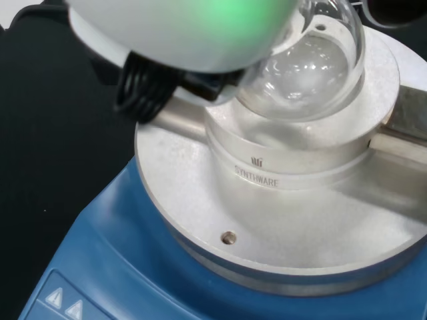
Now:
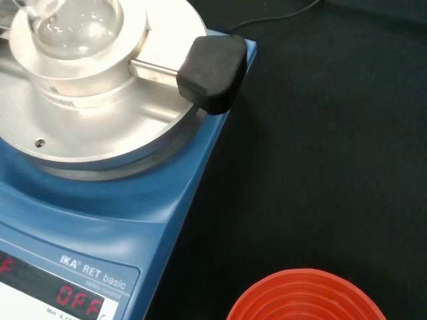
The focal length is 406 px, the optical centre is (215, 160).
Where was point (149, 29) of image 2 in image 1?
[396, 83]
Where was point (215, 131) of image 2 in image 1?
out of view
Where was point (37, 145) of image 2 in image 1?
[224, 241]
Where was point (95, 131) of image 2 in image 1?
[308, 226]
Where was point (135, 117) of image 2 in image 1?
[367, 209]
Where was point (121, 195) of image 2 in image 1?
out of view
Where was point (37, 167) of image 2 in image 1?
[198, 261]
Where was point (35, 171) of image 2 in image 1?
[196, 266]
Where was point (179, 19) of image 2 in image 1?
[409, 71]
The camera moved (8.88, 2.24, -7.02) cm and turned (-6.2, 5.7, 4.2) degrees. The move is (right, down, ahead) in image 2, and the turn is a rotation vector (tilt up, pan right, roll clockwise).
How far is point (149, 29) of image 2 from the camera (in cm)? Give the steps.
In image 1: (396, 83)
Lens distortion: small
With the camera's turn undone = (396, 83) rotated by (6.2, -5.7, -4.2) degrees = (346, 29)
Parallax in x = 346 - 149 = 197 px
Pixels from centre = 346 - 215 = 131 px
Depth = (focal length * move right - pixels from centre * move ahead) / parallax = (406 * 8.88 - 131 * (-7.02)) / 197 = (3605.28 - (-919.62)) / 197 = 4524.9 / 197 = 23.0 cm
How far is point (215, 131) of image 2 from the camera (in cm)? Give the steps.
In image 1: out of view, so can't triangulate
Depth: about 27.1 cm
